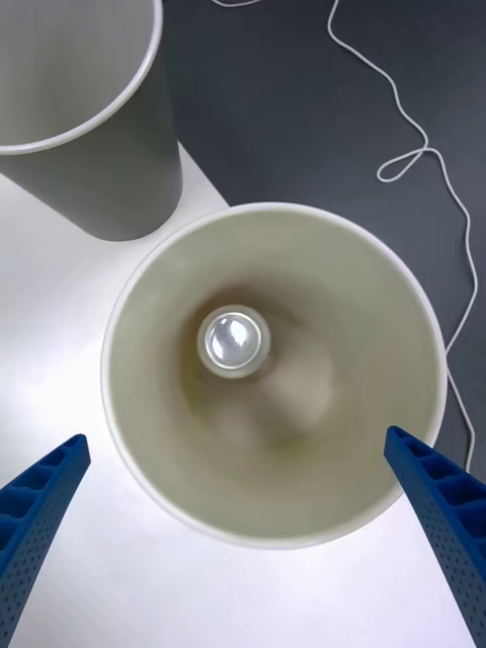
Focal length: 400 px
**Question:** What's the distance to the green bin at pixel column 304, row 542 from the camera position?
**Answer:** Around 221 millimeters.

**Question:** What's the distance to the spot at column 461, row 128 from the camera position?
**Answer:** Around 1222 millimeters.

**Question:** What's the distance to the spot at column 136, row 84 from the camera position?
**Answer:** Around 284 millimeters.

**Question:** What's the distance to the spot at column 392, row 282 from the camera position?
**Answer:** Around 255 millimeters.

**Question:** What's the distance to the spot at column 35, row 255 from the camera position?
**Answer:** Around 525 millimeters.

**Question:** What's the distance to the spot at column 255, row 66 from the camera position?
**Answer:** Around 1302 millimeters.

